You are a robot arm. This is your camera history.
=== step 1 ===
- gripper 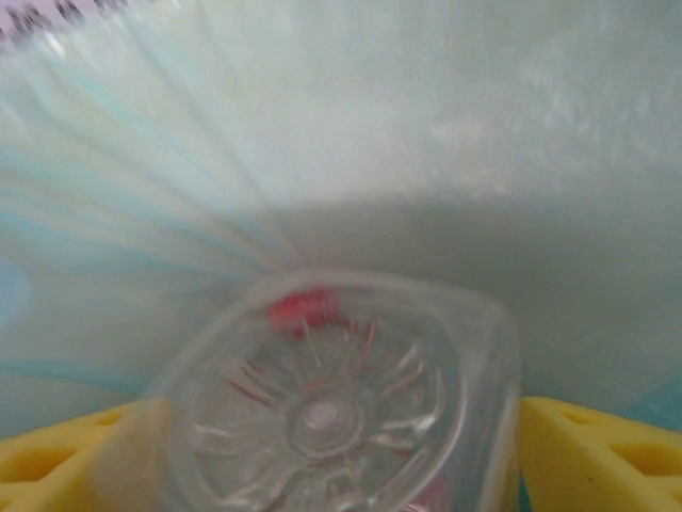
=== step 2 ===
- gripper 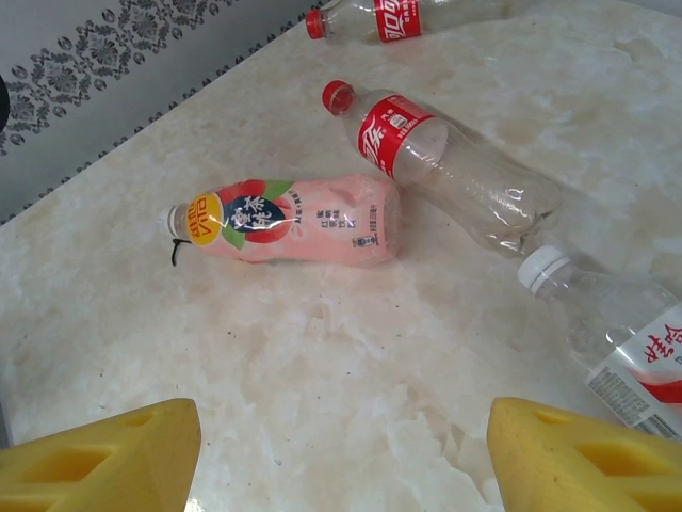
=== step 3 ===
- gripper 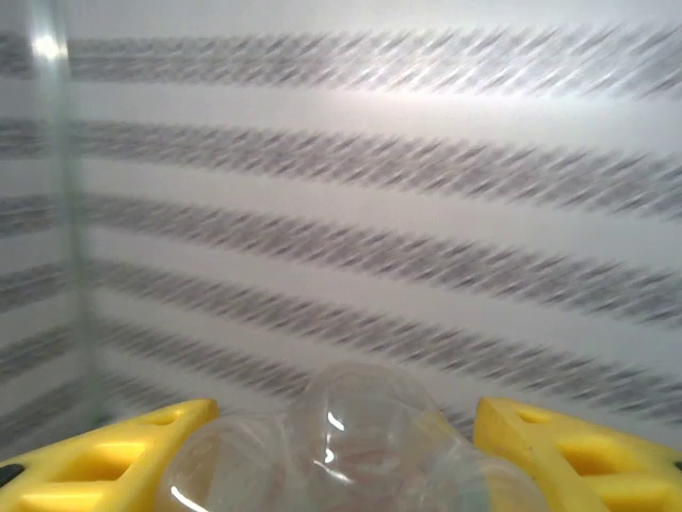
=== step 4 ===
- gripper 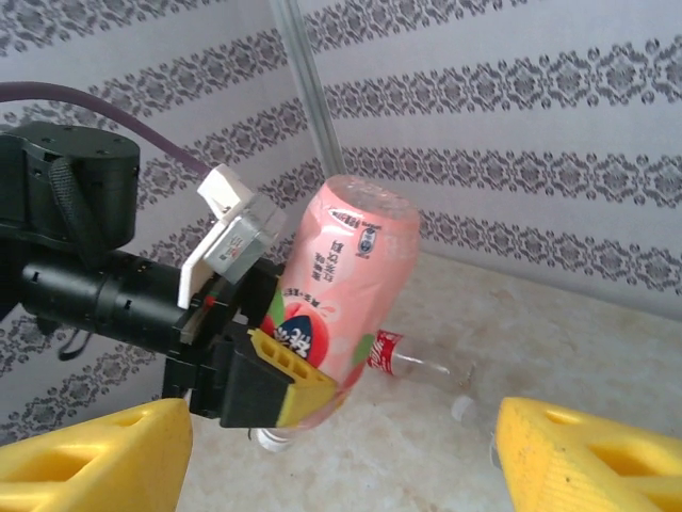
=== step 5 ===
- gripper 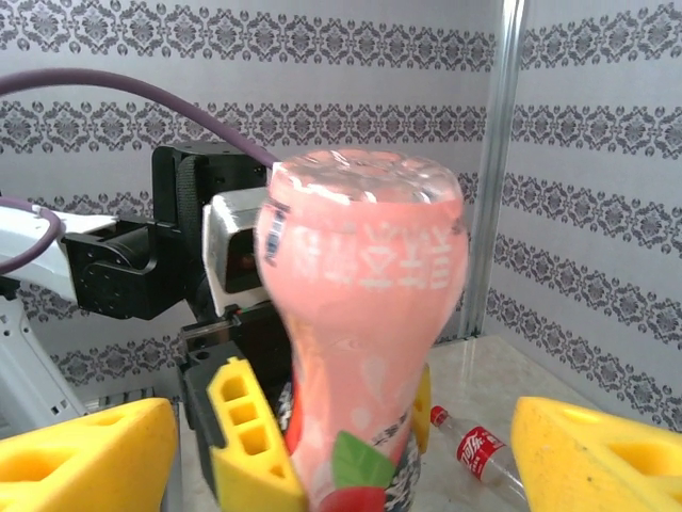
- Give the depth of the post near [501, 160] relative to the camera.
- 34.8 inches
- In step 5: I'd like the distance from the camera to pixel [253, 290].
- 8.6 inches
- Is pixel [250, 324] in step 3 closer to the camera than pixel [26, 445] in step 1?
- no
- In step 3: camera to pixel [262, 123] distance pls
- 25.7 inches
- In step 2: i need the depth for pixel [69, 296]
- 16.1 inches
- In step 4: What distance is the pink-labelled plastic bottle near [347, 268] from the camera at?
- 8.9 inches
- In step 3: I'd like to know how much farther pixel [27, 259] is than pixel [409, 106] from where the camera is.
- 7.9 inches
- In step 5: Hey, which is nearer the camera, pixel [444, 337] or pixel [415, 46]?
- pixel [415, 46]
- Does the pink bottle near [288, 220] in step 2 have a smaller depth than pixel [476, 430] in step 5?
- yes
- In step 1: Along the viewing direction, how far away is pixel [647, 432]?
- 2.9 inches
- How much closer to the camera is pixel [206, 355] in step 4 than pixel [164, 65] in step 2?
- 12.4 inches
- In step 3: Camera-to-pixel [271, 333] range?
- 29.4 inches
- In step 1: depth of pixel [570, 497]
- 2.9 inches
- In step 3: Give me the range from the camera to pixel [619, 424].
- 22.4 inches
